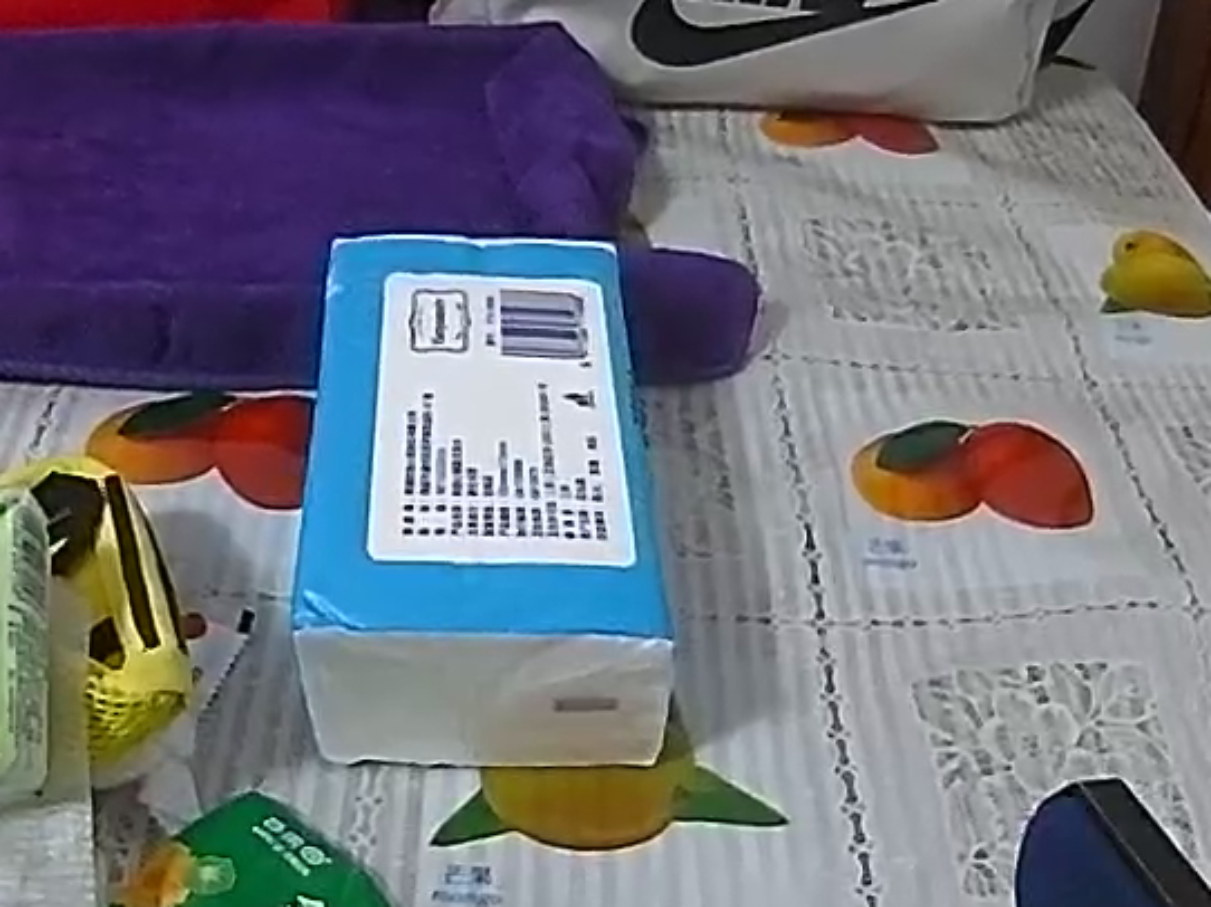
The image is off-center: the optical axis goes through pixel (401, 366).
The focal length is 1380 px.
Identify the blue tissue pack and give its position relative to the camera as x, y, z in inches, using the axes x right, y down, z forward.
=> (0.4, 1.4, 12.9)
